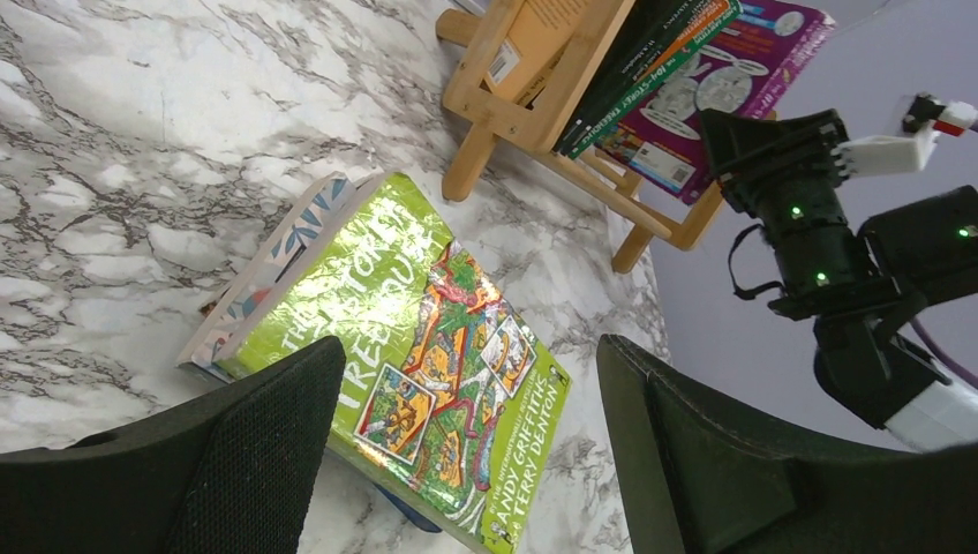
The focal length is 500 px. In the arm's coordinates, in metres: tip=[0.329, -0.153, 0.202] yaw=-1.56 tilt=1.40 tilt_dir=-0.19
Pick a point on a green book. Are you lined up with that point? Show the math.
Green book: at (457, 383)
Spot straight below the gripper: (200, 417)
Error right in the image ≈ 0.098 m
Error up in the image ≈ 0.021 m
Image right, in the arm's axes = (cos(yaw), sin(yaw)) = (cos(-1.56), sin(-1.56)) = (0.011, -1.000)
Image up, in the arm's axes = (-sin(yaw), cos(yaw)) = (1.000, 0.011)
Move = error right × image right + error up × image up = 0.098 × (0.011, -1.000) + 0.021 × (1.000, 0.011) = (0.022, -0.098) m
New position = tip + move = (0.329, -0.153) + (0.022, -0.098) = (0.351, -0.251) m
Distance to move = √(0.022² + (-0.098)²) = 0.100 m
Lined up (within 0.02 m)? 0.100 ≥ 0.02, so no
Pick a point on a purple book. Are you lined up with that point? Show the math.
Purple book: at (735, 77)
Spot straight below the gripper: (200, 417)
Error right in the image ≈ 0.303 m
Error up in the image ≈ 0.320 m
Image right, in the arm's axes = (cos(yaw), sin(yaw)) = (cos(-1.56), sin(-1.56)) = (0.011, -1.000)
Image up, in the arm's axes = (-sin(yaw), cos(yaw)) = (1.000, 0.011)
Move = error right × image right + error up × image up = 0.303 × (0.011, -1.000) + 0.320 × (1.000, 0.011) = (0.323, -0.299) m
New position = tip + move = (0.329, -0.153) + (0.323, -0.299) = (0.652, -0.452) m
Distance to move = √(0.323² + (-0.299)²) = 0.440 m
Lined up (within 0.02 m)? 0.440 ≥ 0.02, so no
